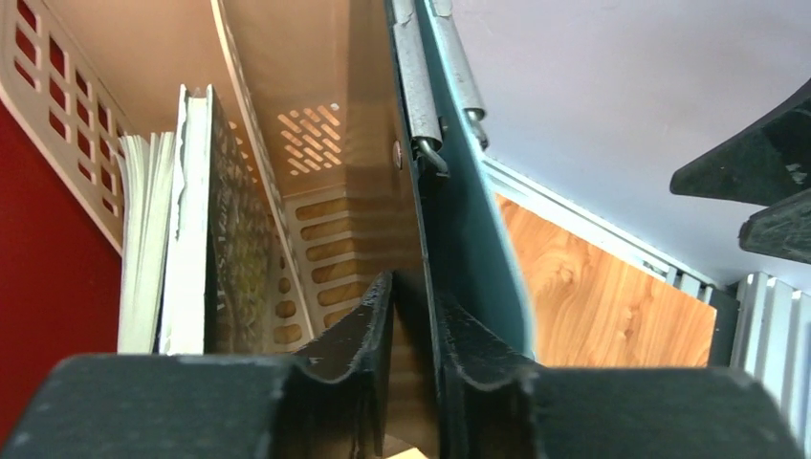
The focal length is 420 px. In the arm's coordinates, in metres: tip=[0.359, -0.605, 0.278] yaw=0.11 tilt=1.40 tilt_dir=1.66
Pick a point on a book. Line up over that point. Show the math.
Book: at (206, 220)
Going straight down, the gripper lands at: (380, 389)
Gap right in the picture ≈ -0.088 m
Gap up in the picture ≈ 0.037 m
Picture right, in the arm's axes = (cos(yaw), sin(yaw)) = (cos(0.11), sin(0.11)) = (0.994, 0.110)
Picture up, in the arm's axes = (-sin(yaw), cos(yaw)) = (-0.110, 0.994)
Move = gap right × picture right + gap up × picture up = -0.088 × (0.994, 0.110) + 0.037 × (-0.110, 0.994) = (-0.092, 0.027) m
Target = tip + move = (0.359, -0.605) + (-0.092, 0.027) = (0.267, -0.578) m
Length of the move = √((-0.092)² + 0.027²) = 0.096 m
Already lined up (within 0.02 m)? 0.096 ≥ 0.02, so no
